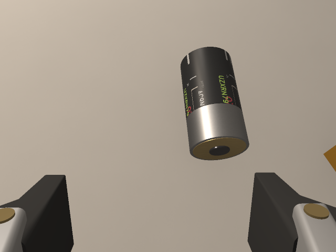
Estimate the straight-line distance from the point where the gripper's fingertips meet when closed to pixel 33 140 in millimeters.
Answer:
123

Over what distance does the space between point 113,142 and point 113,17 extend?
107 mm

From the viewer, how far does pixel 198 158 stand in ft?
0.578

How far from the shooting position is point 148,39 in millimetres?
223

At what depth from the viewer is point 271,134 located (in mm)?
193

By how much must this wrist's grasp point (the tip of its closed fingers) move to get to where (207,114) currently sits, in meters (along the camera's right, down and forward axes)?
(0.023, -0.029, 0.076)

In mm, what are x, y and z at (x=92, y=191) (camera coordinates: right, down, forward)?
(-42, 36, 166)

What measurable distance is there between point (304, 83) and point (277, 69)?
21 millimetres

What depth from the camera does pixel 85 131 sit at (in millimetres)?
182

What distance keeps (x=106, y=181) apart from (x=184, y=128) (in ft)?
0.189

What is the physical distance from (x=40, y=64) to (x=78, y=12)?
2.20 inches

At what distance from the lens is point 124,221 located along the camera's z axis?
160 mm

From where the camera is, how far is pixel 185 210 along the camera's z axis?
0.542 feet

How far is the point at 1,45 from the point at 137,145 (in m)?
0.122

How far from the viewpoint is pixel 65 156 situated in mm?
174

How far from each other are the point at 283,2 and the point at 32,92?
21.6 centimetres

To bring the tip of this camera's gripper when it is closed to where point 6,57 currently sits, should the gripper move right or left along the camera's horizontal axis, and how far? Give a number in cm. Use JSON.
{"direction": "left", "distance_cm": 10.9}

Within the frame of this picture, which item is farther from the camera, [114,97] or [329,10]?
[329,10]

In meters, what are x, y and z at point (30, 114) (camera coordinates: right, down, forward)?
(-0.085, -0.007, 0.185)

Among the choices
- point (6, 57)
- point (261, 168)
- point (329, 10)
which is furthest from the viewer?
point (329, 10)

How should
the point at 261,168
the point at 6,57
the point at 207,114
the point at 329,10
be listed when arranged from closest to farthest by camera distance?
the point at 207,114
the point at 261,168
the point at 6,57
the point at 329,10

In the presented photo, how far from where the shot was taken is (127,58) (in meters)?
0.212

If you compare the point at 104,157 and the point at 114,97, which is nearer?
the point at 104,157

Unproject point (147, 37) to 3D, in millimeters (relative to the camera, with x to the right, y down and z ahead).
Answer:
(-16, -66, 224)

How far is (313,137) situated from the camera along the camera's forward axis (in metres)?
0.195
